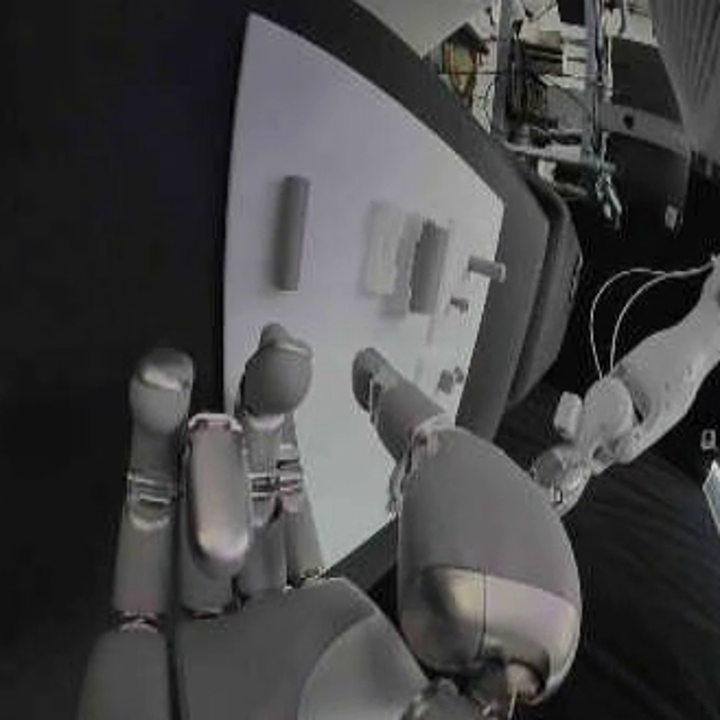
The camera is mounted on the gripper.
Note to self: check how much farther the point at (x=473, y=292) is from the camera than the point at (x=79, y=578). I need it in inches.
10.4 inches more distance.
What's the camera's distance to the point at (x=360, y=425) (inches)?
Roughly 10.4 inches.
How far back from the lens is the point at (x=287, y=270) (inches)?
About 6.1 inches.
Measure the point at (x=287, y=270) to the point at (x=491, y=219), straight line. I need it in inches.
I'd say 12.5 inches.
